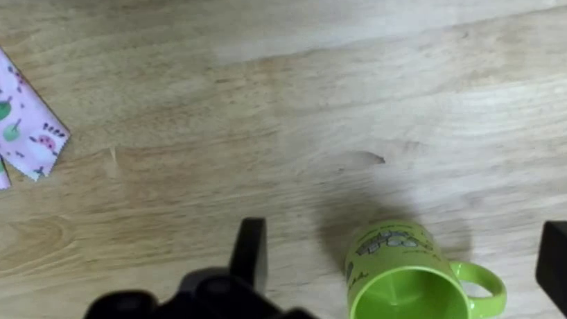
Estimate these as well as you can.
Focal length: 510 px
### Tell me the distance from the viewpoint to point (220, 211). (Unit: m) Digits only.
0.441

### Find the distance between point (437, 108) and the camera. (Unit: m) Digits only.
0.407

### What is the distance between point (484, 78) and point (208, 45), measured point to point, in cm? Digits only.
22.0

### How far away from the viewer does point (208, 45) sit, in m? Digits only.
0.410

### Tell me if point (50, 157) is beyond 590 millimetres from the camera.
no

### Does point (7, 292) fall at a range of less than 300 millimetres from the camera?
no

